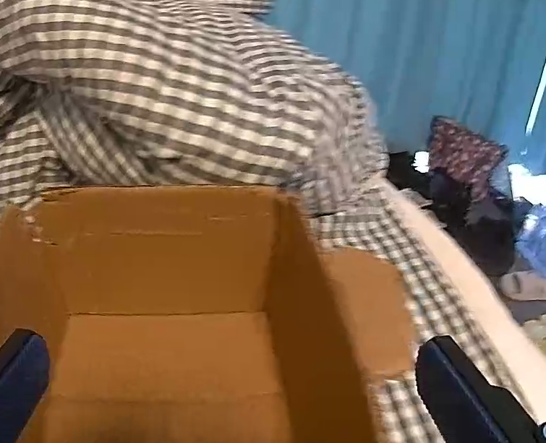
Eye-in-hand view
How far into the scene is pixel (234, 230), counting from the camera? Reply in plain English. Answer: Around 39.6 cm.
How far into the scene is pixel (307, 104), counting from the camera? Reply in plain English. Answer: Around 42.1 cm.
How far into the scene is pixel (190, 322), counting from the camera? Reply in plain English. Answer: Around 43.6 cm.
